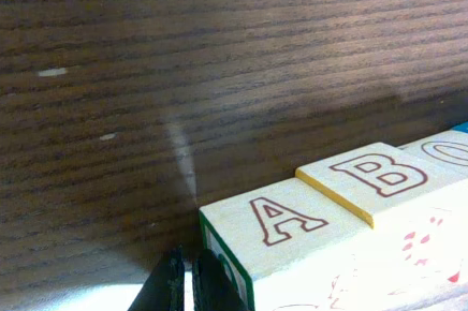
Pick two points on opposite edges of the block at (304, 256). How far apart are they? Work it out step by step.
Real size ~ 3.1 cm
Edge pixels: (218, 256), (359, 256)
Size in pixels = 359 - 218 = 141 px
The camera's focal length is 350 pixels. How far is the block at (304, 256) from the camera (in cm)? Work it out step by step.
Depth = focal length * real size / size in pixels = 350 * 3.1 / 141 = 7.7 cm
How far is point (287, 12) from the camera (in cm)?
8.5
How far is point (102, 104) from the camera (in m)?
0.077
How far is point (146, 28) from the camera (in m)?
0.075
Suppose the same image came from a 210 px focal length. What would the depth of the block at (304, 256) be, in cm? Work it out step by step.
Depth = focal length * real size / size in pixels = 210 * 3.1 / 141 = 4.6 cm
